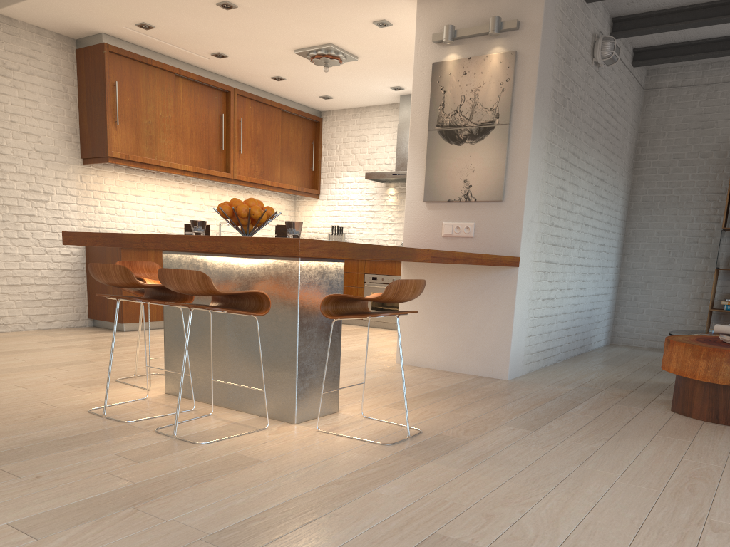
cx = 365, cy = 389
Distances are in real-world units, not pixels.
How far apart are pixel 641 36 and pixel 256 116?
169 inches

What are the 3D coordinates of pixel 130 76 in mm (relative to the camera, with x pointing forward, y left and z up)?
(6140, 2314, 3092)

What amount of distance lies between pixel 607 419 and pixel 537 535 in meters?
1.85

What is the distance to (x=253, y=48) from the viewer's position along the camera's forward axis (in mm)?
6081

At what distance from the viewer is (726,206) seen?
6.26 meters

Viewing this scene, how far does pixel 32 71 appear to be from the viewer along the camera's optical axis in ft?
18.9

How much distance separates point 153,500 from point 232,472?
14.8 inches

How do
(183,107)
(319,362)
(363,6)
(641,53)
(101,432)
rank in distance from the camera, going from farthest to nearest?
(183,107) → (641,53) → (363,6) → (319,362) → (101,432)

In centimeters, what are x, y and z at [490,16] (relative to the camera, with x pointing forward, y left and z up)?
(440, -89, 264)

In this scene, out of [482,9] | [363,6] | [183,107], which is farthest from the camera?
[183,107]

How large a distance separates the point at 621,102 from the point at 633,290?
208 cm

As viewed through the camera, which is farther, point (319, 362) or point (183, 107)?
point (183, 107)

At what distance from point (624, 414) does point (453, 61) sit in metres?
2.85

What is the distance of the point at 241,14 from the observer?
17.1 ft

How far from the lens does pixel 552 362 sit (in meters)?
5.60

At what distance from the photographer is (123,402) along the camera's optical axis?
345 cm

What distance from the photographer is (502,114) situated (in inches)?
174

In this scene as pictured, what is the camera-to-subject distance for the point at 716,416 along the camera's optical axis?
3.64 metres

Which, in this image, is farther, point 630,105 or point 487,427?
point 630,105

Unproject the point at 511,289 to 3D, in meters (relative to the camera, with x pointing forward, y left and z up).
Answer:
(4.60, -1.08, 0.74)

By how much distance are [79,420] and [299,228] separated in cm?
144

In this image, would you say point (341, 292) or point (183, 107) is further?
point (183, 107)

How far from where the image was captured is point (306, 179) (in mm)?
8595
